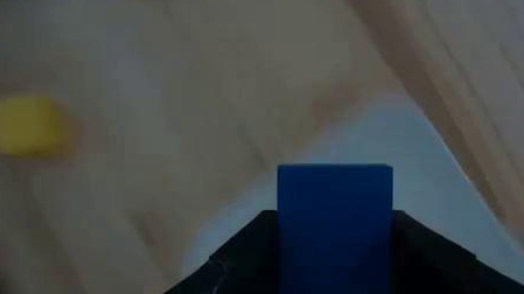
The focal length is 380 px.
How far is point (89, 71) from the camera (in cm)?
24.4
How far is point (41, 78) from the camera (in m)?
0.240
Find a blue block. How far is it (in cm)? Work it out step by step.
Position in the image: (335, 215)
Edge pixels: (280, 266), (389, 266)
Size in pixels = 389 - 280 = 109 px
True size ≈ 2.6 cm
Depth = focal length × true size / size in pixels = 380 × 2.6 / 109 = 9.1 cm
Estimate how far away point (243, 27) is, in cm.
25.9
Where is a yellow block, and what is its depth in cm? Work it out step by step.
Position in the image: (25, 118)
Edge pixels: (25, 96), (25, 154)
Size in pixels = 154 - 96 = 58 px
True size ≈ 3.3 cm
Depth = focal length × true size / size in pixels = 380 × 3.3 / 58 = 21.6 cm
